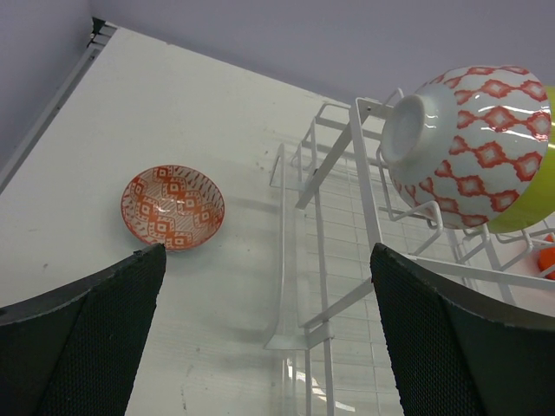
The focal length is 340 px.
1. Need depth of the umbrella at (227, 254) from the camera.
Umbrella not visible.
2. How far does the dish rack at (451, 269) sit from the spot at (133, 35)?
About 26.0 in.
3. Report the point-to-point distance between the spot at (297, 19) and the spot at (108, 115).
About 14.2 in.
